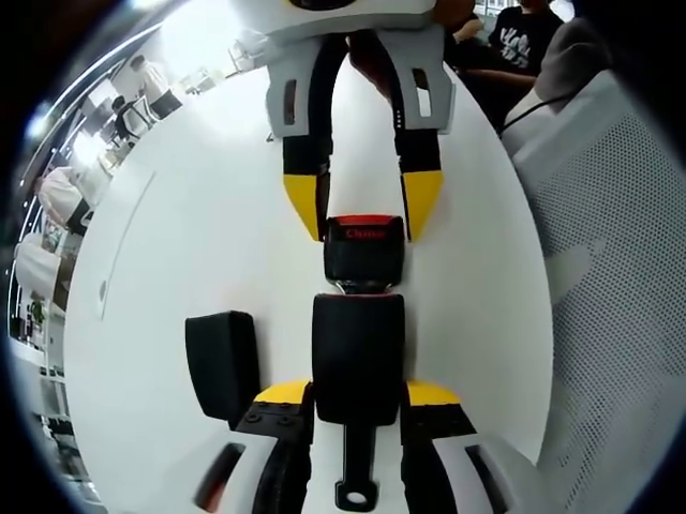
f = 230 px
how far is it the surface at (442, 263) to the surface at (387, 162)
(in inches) 4.0 in
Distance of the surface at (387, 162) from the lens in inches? 7.2 in
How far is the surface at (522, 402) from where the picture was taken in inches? 4.2 in
